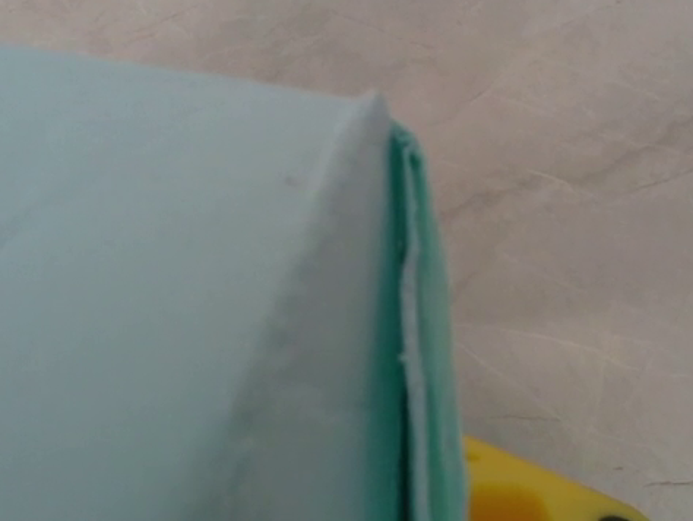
1. Who is nearer to the camera, pixel (x=535, y=226) or pixel (x=244, y=0)?
pixel (x=535, y=226)
2. Give me the range from the camera to pixel (x=682, y=422). In cm, please.
about 17.6 cm
3. What's the distance from my viewpoint to pixel (x=135, y=51) in cm?
about 32.4 cm
4. Give me the range from the camera to pixel (x=544, y=148). In cm, please.
about 21.4 cm
5. Which is farther out, pixel (x=516, y=370) or pixel (x=417, y=113)?
pixel (x=417, y=113)
6. Could you work out the distance between pixel (x=516, y=370) and pixel (x=417, y=113) in cm?
about 11.3 cm
